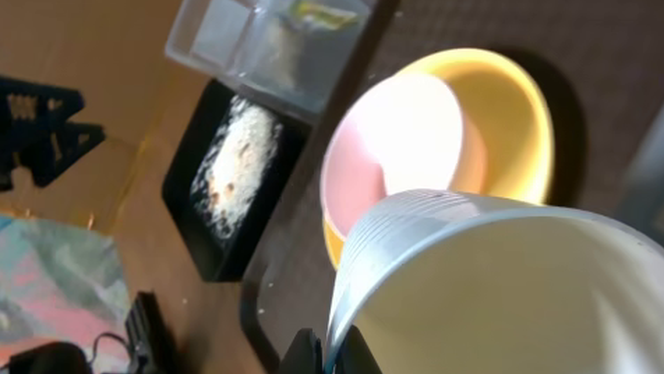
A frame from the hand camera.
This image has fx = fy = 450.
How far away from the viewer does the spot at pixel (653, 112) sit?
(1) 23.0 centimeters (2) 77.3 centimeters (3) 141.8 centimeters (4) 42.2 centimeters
1
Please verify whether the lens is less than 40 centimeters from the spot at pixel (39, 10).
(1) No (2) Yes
1
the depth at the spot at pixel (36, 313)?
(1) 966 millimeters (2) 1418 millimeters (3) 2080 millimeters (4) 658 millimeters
1
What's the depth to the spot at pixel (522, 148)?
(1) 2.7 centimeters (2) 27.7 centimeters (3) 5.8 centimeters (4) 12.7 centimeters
2
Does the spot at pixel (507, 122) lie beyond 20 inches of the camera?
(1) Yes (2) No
2
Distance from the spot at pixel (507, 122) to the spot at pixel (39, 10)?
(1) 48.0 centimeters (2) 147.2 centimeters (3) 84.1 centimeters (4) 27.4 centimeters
3
